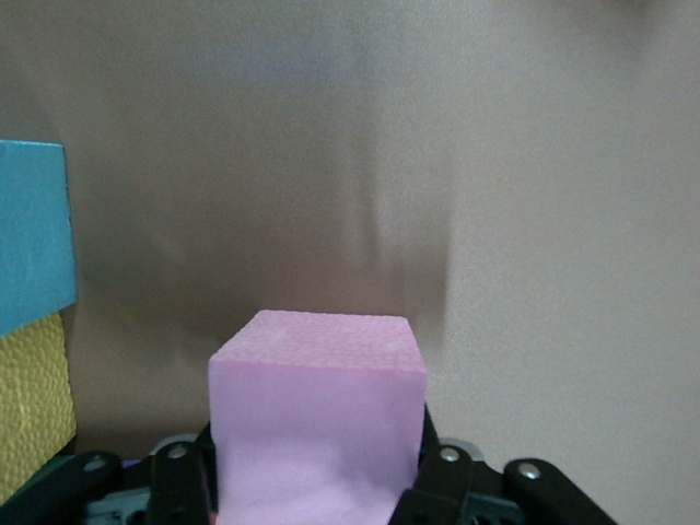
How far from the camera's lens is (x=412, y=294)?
0.169 meters

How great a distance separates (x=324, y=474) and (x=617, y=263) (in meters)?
0.137

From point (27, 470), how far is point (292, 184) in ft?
0.471

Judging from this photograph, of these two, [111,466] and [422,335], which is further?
[422,335]

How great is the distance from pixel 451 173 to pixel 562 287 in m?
0.065

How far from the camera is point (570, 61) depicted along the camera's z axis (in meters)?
0.151

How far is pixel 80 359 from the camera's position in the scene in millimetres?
174

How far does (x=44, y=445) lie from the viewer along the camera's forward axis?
0.533 ft

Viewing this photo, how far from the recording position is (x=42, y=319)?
0.519 ft

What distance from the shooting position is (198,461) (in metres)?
0.110

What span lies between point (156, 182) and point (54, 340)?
0.248 feet

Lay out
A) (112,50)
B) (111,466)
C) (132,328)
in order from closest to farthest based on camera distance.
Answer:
(111,466), (112,50), (132,328)

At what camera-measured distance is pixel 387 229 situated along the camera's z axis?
0.163m

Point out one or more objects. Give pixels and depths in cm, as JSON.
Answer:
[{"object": "held pink block", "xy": [311, 405], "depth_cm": 11.0}, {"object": "yellow block", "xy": [34, 405], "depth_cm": 15.7}]

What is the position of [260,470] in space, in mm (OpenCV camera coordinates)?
(-25, 55, 114)

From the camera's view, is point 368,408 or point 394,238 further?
point 394,238

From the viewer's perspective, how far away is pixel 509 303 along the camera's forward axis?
170 millimetres

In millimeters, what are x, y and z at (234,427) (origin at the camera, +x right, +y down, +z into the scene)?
(-32, 43, 113)
